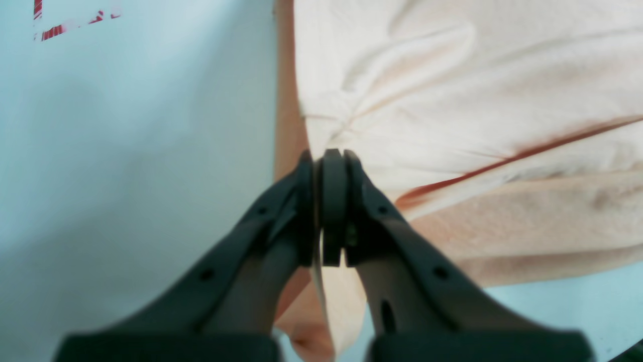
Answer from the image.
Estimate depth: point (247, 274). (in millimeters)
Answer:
69 millimeters
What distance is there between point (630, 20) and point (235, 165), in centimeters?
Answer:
30.8 centimeters
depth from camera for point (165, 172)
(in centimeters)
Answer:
21.6 centimeters
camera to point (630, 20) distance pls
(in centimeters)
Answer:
19.0 centimeters
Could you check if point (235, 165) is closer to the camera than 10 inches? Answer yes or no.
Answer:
Yes
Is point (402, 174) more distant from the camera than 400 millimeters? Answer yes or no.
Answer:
No
